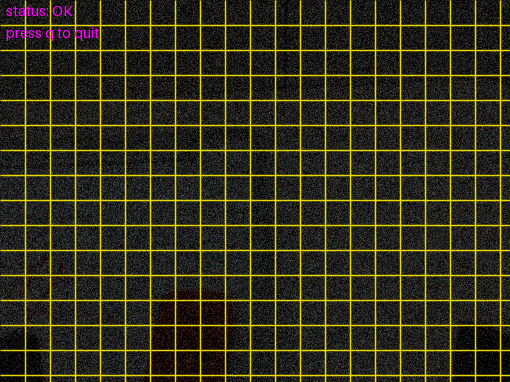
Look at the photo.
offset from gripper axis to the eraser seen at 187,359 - 0.028 meters left; 0.168 meters down
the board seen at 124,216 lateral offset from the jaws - 0.094 meters left
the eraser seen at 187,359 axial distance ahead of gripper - 0.218 meters
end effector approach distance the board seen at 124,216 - 0.383 meters
